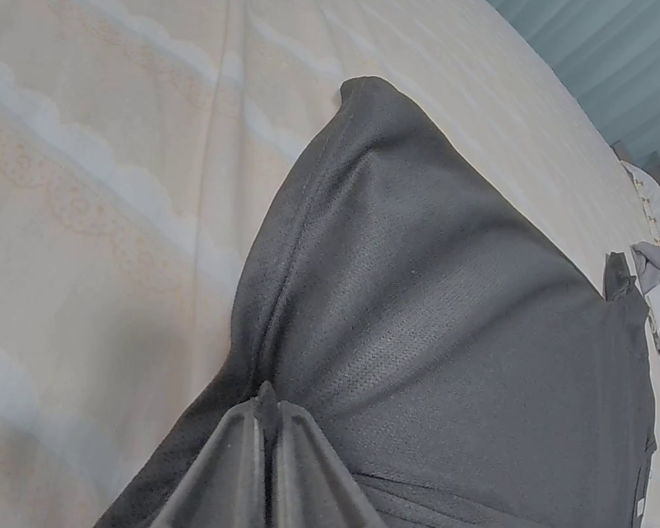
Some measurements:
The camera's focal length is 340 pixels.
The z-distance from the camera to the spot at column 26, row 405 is 6.6 cm.
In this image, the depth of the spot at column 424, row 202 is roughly 17.4 cm.
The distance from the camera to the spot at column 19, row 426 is 6.3 cm.
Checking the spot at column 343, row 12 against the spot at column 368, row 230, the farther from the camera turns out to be the spot at column 343, row 12.
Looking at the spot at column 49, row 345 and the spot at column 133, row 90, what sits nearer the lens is the spot at column 49, row 345.
